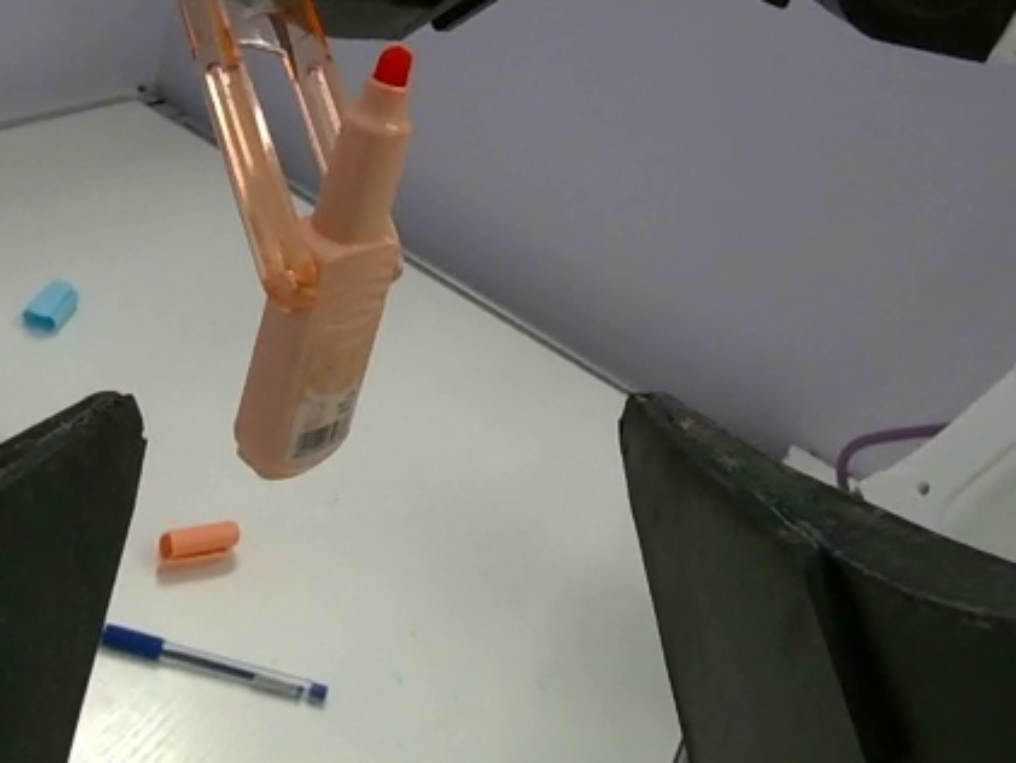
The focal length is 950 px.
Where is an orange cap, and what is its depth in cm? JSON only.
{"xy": [196, 544], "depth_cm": 50.1}
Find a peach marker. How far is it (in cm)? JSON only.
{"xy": [307, 365], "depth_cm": 15.7}
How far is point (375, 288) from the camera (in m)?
0.155
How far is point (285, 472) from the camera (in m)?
0.172
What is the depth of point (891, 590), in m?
0.070
